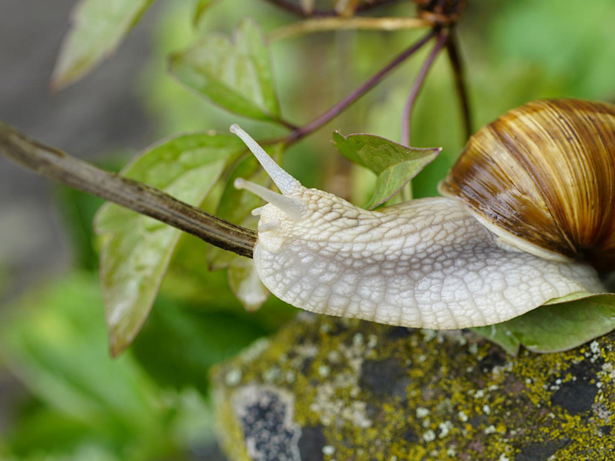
The maximum extent of the green leaf located at (147, 234) is roughly 4.2 centimetres.
From the lens, the brown striped shell located at (570, 181) is about 15.0 centimetres away.
